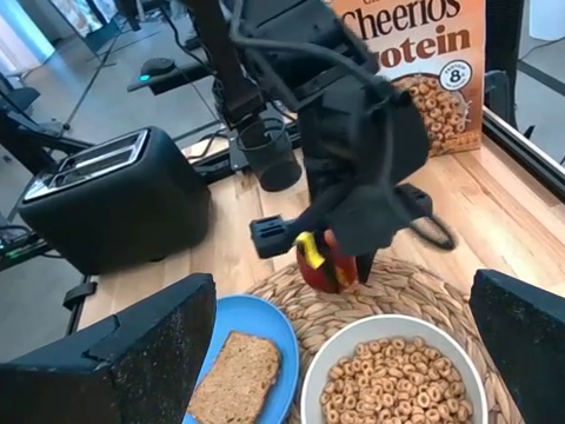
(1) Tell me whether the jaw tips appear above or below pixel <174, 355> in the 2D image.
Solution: In the 2D image, the jaw tips are above pixel <174, 355>.
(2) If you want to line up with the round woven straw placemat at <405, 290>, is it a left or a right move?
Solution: I'd say right.
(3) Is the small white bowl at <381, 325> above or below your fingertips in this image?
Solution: The small white bowl at <381, 325> appears below the fingertips in the image.
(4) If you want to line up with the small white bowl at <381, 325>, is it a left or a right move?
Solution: I'd say right.
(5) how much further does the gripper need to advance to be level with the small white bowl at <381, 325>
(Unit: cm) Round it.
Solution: 21 cm along the approach axis.
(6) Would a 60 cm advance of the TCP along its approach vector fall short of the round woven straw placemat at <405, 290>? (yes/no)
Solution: No
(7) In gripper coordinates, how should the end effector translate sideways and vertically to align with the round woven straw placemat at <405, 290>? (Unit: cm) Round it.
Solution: Go 10 cm right and 19 cm down.
